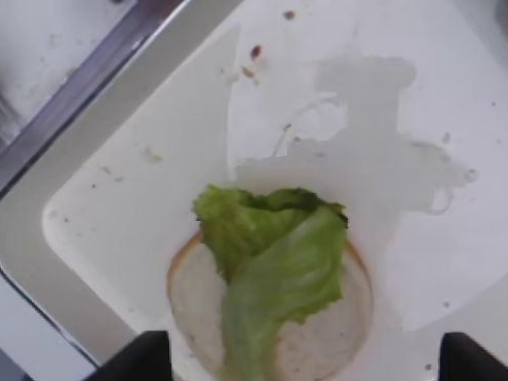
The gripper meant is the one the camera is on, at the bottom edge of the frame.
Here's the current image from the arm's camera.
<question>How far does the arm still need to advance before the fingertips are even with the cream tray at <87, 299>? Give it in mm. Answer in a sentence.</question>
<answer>The forward distance from the fingertips along the gripper's pointing direction to the cream tray at <87, 299> is 121 millimetres.</answer>
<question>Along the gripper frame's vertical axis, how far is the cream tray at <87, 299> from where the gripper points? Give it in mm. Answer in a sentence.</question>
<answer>The up/down offset of the cream tray at <87, 299> from the tool axis, in the end effector's frame, is 48 millimetres down.</answer>
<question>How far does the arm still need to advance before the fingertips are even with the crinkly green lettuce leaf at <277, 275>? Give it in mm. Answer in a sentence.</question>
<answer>The forward distance from the fingertips along the gripper's pointing direction to the crinkly green lettuce leaf at <277, 275> is 74 millimetres.</answer>
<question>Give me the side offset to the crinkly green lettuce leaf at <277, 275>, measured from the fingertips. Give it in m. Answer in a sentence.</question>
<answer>Relative to the jaws, the side-to-side position of the crinkly green lettuce leaf at <277, 275> is 0.011 metres to the left.</answer>
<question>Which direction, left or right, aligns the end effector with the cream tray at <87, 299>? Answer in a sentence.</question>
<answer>Relative to the end effector, the cream tray at <87, 299> falls on the left.</answer>
